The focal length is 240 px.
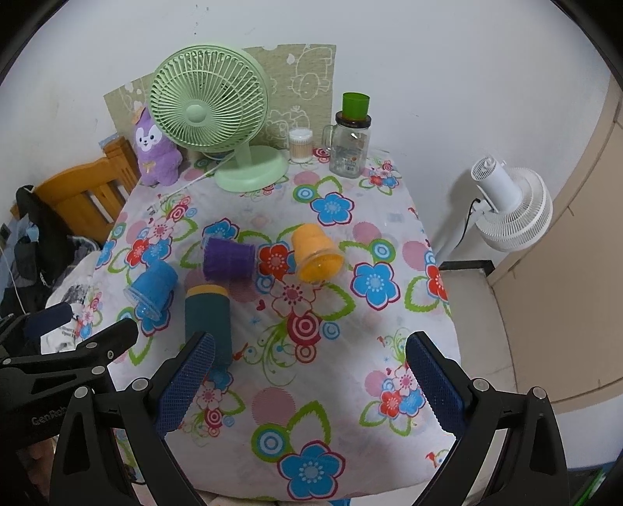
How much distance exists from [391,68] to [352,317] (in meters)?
0.55

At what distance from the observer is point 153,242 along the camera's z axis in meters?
0.42

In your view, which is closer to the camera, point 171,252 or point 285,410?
point 285,410

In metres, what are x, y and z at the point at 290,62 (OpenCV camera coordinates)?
(-0.042, -0.448, 0.385)

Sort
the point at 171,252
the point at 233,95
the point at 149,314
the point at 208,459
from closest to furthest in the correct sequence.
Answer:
the point at 208,459 < the point at 233,95 < the point at 149,314 < the point at 171,252

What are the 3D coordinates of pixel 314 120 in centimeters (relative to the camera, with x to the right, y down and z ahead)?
(1.3, -36.4, 51.9)

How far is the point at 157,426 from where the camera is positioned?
5.3 centimetres

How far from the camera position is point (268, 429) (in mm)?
258

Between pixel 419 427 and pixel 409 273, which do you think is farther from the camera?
pixel 409 273

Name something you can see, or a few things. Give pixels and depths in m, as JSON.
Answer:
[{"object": "teal cup", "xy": [206, 317], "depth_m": 0.288}, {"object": "white fan", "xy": [510, 202], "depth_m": 0.481}, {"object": "blue cup", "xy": [152, 288], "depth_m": 0.306}]

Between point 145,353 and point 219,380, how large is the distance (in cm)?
14.0

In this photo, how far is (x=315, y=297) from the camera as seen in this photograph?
36.0 centimetres

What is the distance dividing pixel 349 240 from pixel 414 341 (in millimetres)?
327

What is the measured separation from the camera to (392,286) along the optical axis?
1.212 feet

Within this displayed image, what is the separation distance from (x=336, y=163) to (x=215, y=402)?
0.50 metres

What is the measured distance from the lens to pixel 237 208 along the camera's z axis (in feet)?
1.52

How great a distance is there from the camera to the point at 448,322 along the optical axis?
0.34m

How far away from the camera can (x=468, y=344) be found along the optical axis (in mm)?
1005
